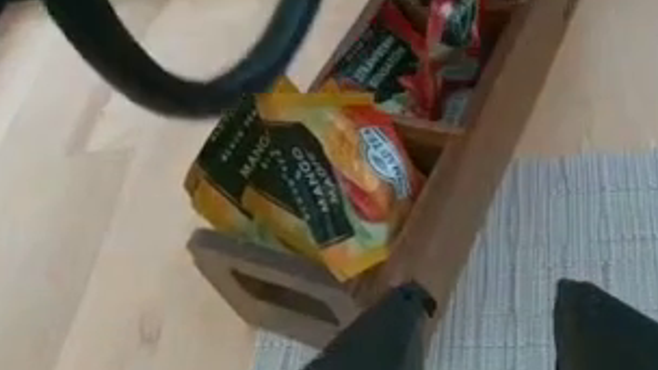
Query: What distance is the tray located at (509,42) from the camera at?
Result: 278 millimeters.
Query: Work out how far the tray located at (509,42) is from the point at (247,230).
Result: 129 millimeters.
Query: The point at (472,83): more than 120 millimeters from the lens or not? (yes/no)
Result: Yes.
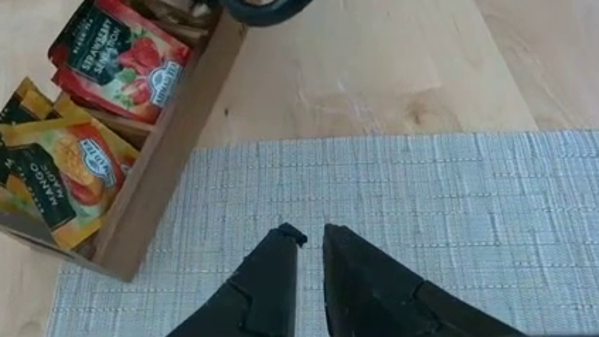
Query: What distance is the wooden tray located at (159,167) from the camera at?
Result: 270 millimeters.
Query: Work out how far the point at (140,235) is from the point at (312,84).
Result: 156 millimeters.
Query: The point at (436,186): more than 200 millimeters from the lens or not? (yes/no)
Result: Yes.
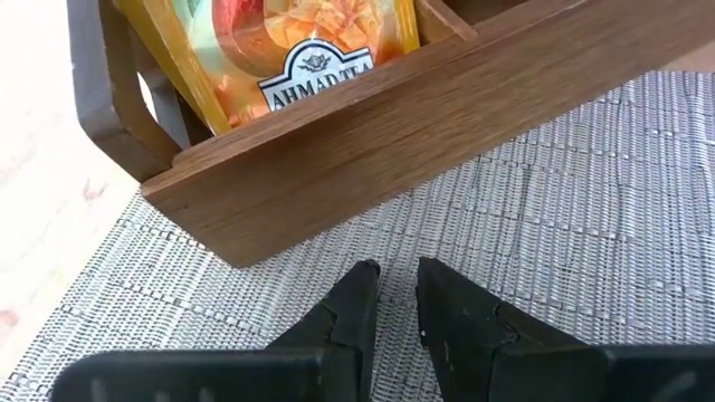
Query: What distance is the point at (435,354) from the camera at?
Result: 89 millimeters.
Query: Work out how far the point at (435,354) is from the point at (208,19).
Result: 101 millimeters.
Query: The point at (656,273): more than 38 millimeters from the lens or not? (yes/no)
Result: Yes.
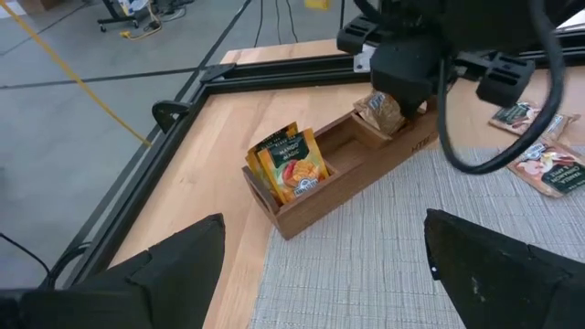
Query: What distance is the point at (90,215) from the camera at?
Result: 1639 millimeters.
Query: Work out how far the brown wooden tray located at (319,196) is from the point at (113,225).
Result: 267 millimeters.
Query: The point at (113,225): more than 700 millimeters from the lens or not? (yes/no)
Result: No.
